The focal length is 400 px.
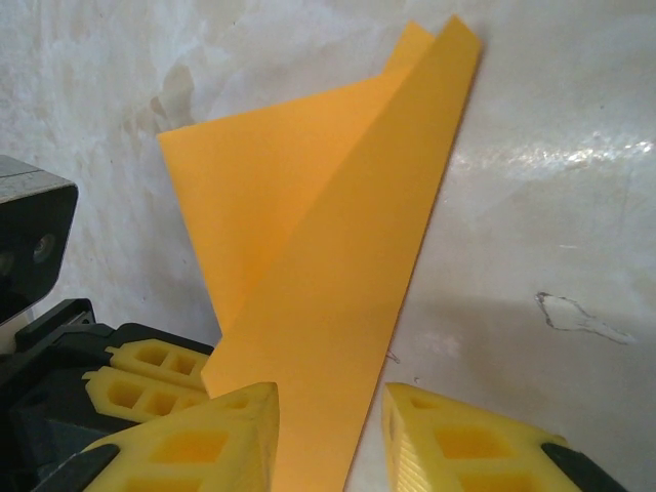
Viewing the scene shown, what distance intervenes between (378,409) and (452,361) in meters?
0.034

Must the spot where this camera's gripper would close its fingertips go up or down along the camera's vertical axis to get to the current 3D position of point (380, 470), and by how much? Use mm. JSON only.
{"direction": "down", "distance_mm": 35}

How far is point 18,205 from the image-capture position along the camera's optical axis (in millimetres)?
108

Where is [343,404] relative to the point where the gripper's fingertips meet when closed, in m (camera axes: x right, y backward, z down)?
(0.004, -0.027, 0.011)

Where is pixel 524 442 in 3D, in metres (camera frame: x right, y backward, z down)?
(0.031, -0.064, 0.031)

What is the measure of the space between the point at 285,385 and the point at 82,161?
23.6 cm

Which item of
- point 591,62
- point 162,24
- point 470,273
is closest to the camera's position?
point 591,62

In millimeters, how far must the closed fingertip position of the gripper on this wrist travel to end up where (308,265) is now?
33

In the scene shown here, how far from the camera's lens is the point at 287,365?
0.376ft

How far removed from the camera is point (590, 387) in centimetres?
7.9

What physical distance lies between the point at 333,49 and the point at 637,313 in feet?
0.295

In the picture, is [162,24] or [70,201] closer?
[70,201]

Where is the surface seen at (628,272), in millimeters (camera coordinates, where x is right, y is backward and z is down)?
(53, -71, 4)

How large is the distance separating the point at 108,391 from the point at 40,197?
0.062m

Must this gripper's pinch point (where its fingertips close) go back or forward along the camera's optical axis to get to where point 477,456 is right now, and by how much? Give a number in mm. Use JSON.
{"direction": "back", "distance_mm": 23}

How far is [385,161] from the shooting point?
91mm

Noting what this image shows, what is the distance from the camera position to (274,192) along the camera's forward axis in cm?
12.4

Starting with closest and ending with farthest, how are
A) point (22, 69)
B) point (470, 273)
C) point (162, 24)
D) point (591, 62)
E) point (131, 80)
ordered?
point (591, 62), point (470, 273), point (162, 24), point (131, 80), point (22, 69)

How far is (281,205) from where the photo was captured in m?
0.123

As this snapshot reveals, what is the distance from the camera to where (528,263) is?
0.083 metres

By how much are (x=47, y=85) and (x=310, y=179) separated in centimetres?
27.8

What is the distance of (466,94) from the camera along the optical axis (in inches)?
3.29

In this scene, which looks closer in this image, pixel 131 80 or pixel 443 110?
pixel 443 110

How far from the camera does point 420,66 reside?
0.271ft

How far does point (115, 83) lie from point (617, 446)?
0.242 meters

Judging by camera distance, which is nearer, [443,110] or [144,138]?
[443,110]

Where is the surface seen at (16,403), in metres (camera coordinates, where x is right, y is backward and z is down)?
(-0.091, -0.116, 0.045)
